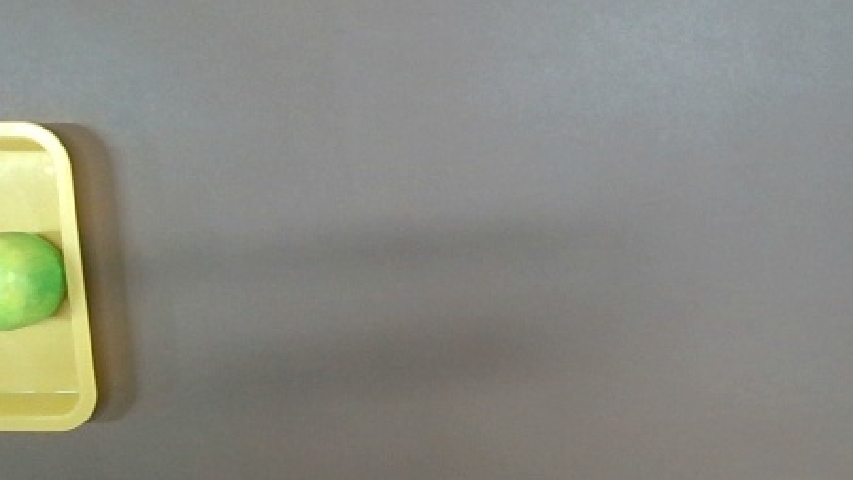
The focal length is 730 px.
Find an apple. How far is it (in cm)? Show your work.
Position in the image: (2, 278)
Endpoints: (2, 233), (2, 329)
Size in the image = 329 - 233 = 96 px
Real size ~ 7.6 cm
Depth = focal length * real size / size in the image = 730 * 7.6 / 96 = 57.8 cm
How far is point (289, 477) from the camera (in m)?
0.657
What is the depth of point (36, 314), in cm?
58.3
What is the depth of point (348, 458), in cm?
65.2
